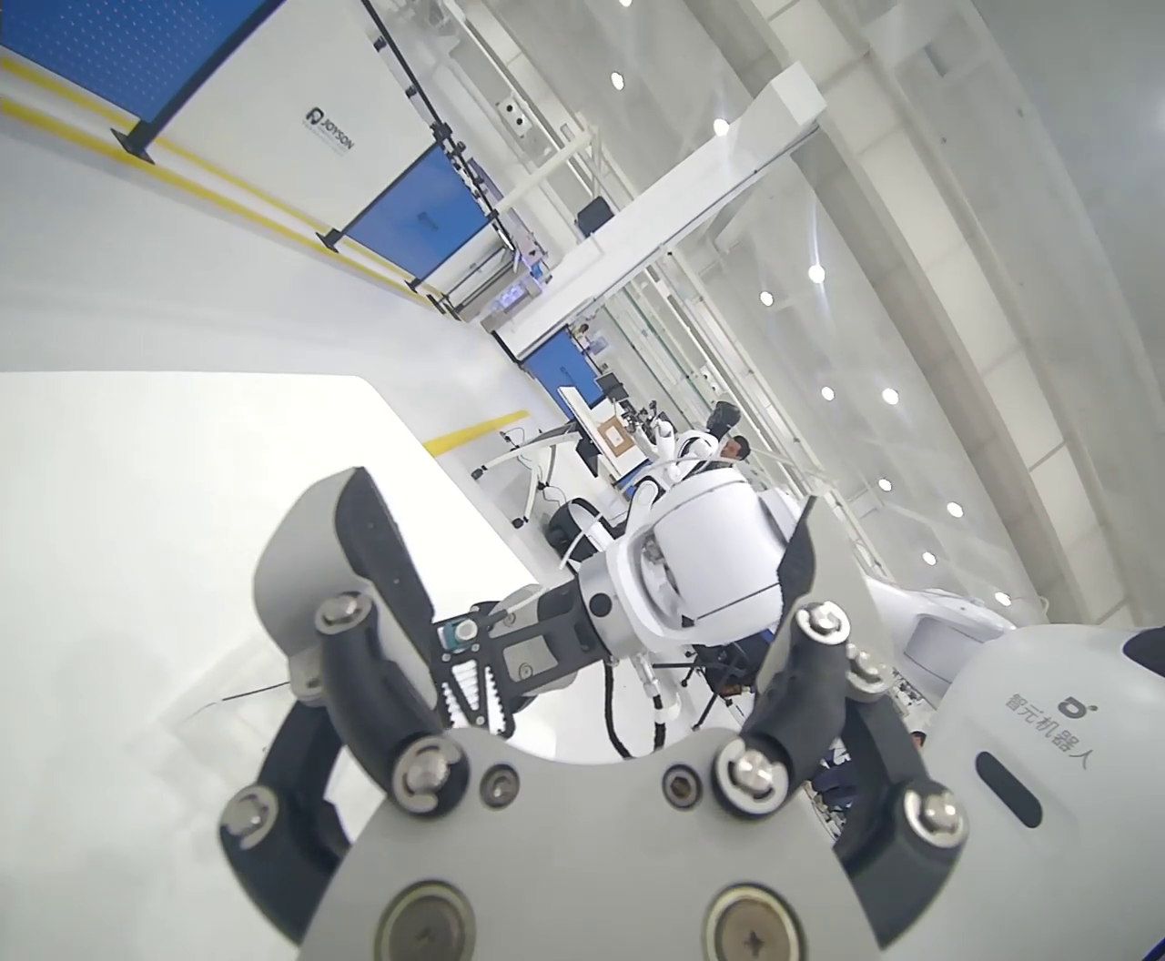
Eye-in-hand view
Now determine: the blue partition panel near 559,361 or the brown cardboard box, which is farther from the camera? I'd go with the blue partition panel.
